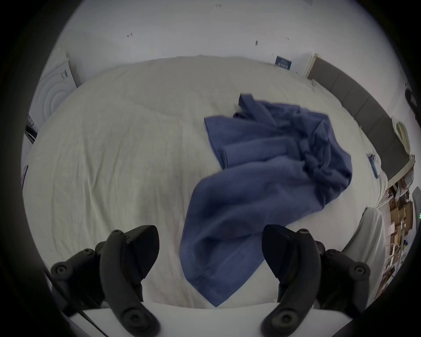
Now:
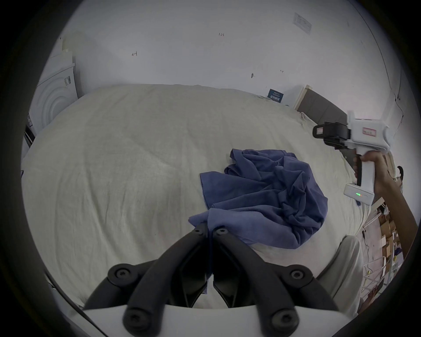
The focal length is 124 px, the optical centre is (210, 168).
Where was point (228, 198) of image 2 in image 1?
[239, 144]
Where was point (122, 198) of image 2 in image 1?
[117, 154]
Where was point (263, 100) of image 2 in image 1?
[270, 66]
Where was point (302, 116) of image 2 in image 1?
[313, 83]
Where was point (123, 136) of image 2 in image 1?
[122, 101]
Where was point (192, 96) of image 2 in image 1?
[194, 63]
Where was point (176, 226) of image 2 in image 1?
[175, 177]
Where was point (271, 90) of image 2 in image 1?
[278, 57]
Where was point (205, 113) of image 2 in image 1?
[208, 74]
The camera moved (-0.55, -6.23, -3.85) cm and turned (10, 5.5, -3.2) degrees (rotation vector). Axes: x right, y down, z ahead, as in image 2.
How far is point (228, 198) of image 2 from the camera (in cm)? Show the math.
In image 1: (239, 144)
Lens distortion: small
Corrected for the turn = (239, 144) rotated by (-10, -5.5, 3.2) degrees = (227, 167)
Parallax in y = 167 − 198 = -31 px
Pixels from centre = 167 − 168 = -1 px
Depth = (focal length × move down − pixels from centre × move ahead) / parallax = (124 × (-6.23) − (-1) × (-3.85)) / (-31) = (-772.52 − 3.85) / (-31) = -776.37 / (-31) = 25.0 cm
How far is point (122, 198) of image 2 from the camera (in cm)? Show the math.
In image 1: (117, 154)
Lens distortion: too large to triangulate
Estimated depth ≈ 19.9 cm
